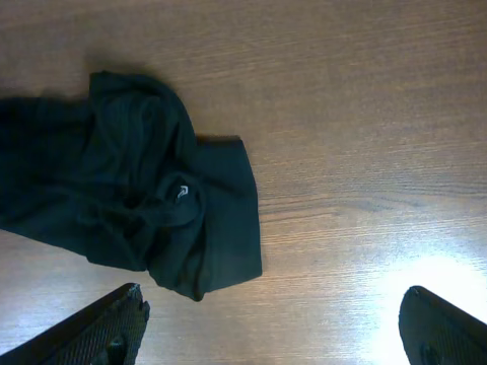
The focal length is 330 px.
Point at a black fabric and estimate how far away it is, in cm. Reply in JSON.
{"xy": [88, 173], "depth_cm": 37.1}
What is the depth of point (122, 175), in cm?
36.3
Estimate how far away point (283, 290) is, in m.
0.407
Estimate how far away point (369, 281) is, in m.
0.397
